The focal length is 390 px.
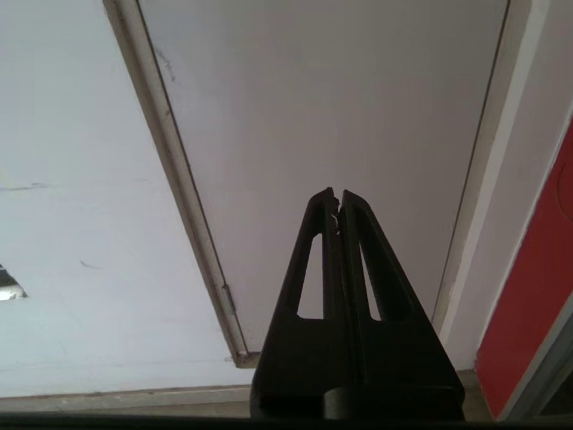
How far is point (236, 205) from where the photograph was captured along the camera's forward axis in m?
0.768

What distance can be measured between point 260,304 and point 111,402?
0.645 metres

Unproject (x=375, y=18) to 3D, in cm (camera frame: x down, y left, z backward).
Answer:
(-27.9, -12.7, -54.4)

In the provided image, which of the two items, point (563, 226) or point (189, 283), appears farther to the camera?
point (189, 283)

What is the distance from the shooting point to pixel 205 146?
68.3cm

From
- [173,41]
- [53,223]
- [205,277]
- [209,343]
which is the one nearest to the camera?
[173,41]

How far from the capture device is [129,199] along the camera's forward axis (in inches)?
28.74

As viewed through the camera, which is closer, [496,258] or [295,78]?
[295,78]

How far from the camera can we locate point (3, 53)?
568 mm

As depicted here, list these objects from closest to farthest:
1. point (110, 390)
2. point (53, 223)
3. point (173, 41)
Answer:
point (173, 41) < point (53, 223) < point (110, 390)

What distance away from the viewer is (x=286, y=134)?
2.179 ft

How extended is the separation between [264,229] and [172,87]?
1.071ft

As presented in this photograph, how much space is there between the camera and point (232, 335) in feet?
3.464

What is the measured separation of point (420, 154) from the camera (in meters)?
0.686

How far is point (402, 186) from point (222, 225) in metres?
0.366

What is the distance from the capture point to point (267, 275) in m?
0.901

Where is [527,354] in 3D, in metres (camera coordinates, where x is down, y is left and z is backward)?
(0.285, -0.496, -0.765)

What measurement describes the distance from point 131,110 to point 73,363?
33.48 inches

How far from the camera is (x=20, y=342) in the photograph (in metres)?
1.058

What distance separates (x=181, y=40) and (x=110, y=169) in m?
0.260

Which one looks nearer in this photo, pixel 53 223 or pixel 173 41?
pixel 173 41

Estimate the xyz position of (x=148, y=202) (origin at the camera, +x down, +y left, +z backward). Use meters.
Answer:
(-0.024, 0.252, -0.733)

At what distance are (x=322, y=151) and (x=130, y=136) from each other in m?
0.320
